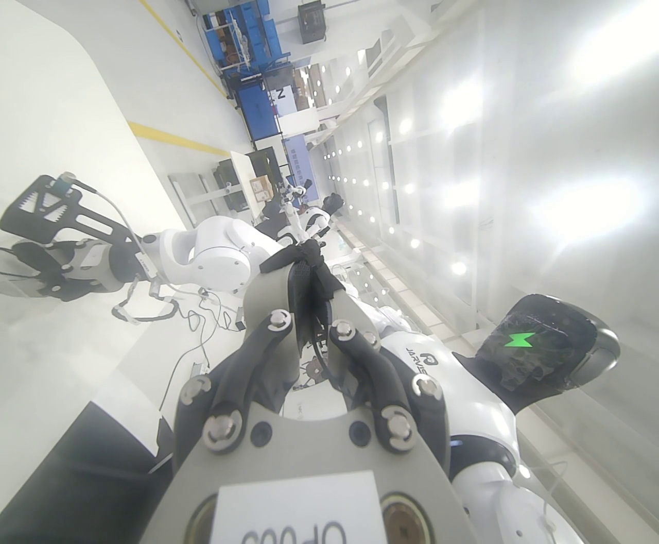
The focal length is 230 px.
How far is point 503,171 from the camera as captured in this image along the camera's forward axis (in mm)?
3675

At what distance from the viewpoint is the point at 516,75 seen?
3272mm

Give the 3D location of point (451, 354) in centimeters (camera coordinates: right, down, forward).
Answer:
(30.0, 18.8, 51.3)

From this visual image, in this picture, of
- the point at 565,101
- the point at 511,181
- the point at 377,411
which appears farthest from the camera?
the point at 511,181

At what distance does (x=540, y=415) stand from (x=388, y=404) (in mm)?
5940

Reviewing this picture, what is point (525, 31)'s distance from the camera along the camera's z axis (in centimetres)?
306.9

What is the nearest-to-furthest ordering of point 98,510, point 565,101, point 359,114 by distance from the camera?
point 98,510
point 565,101
point 359,114

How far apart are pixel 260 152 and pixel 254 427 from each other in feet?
10.942

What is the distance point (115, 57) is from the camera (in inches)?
67.28

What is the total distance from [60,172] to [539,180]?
476.4 cm

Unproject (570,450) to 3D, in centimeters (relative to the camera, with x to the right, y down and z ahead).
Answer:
(390.5, 277.4, 353.7)

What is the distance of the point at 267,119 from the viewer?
5768 millimetres

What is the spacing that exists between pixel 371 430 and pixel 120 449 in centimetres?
94.7

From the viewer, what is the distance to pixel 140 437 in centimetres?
72.1

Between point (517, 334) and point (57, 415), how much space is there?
811 mm

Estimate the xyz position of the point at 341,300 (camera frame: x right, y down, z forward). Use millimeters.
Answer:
(13, 16, 118)

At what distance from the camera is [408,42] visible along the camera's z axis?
4.365 m

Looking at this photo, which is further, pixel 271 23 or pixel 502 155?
pixel 271 23

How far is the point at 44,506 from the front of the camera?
0.492 m

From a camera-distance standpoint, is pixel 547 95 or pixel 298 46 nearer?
pixel 547 95

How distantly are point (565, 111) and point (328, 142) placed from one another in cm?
532.3

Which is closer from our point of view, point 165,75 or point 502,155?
point 165,75

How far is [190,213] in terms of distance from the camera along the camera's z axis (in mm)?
2062
